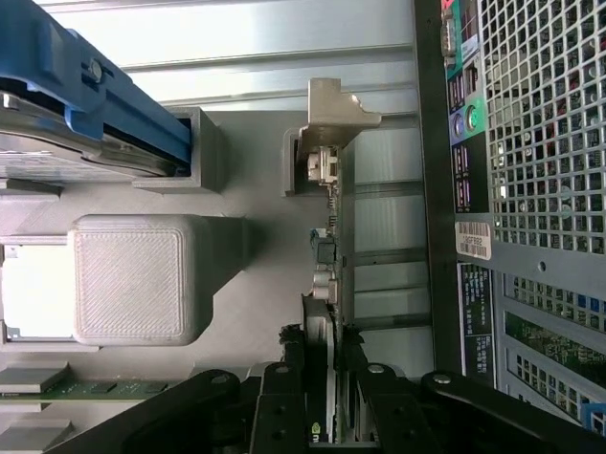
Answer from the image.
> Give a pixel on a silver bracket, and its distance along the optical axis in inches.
(x=333, y=118), 5 inches
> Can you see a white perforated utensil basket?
nope
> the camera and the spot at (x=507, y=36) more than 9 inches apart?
nope
